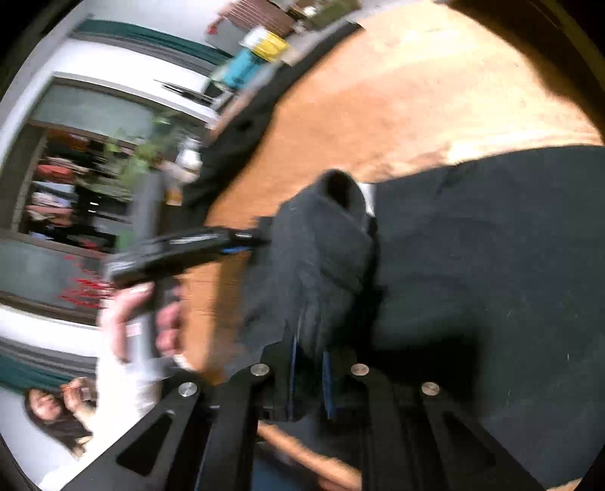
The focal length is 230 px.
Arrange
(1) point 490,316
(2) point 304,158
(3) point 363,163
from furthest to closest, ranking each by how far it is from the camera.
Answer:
(2) point 304,158 → (3) point 363,163 → (1) point 490,316

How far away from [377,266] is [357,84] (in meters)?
0.24

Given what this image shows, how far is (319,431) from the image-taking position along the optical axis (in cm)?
15.9

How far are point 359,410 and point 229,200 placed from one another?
1.283 ft

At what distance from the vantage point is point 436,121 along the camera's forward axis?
155 mm

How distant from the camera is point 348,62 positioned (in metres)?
0.25

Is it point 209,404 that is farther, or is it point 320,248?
point 320,248

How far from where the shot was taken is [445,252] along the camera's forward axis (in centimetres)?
13.6

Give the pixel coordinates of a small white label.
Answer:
[369, 196]

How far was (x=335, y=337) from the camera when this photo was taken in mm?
105

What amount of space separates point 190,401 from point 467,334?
151 mm

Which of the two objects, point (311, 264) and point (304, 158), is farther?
point (304, 158)

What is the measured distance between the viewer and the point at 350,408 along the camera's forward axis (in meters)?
0.06

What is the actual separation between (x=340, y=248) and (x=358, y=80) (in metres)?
0.25

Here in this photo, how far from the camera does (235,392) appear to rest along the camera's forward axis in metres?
0.07

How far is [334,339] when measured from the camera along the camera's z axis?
0.10m

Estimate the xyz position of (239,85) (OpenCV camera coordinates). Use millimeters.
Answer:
(-635, -1720, 1749)

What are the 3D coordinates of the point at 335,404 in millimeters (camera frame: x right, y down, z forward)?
(11, 48, 65)
